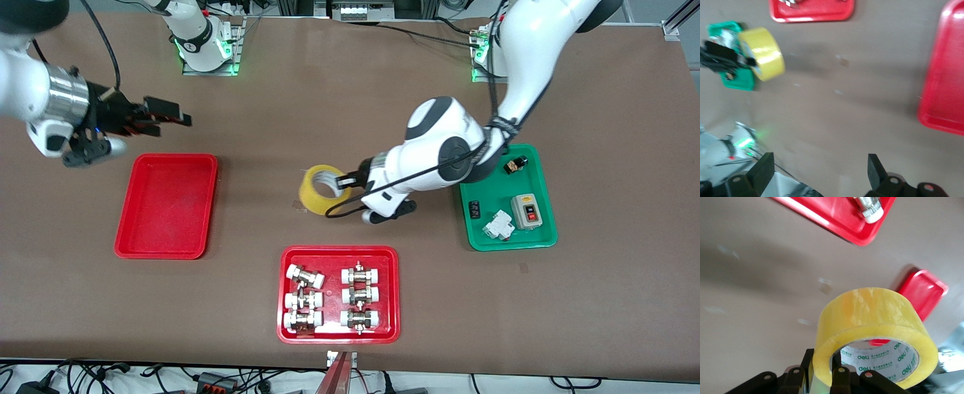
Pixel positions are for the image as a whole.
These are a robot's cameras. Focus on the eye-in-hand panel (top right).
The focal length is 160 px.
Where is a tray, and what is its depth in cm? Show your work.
Position in the image: (943, 82)
Edge pixels: (940, 14), (940, 130)
Size in pixels = 130 − 14 = 116 px
True size ≈ 30.5 cm
Distance from the camera = focal length × true size ÷ size in pixels = 160 × 30.5 ÷ 116 = 42.1 cm
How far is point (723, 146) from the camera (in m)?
0.93
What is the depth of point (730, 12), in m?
0.74
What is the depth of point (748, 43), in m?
0.42
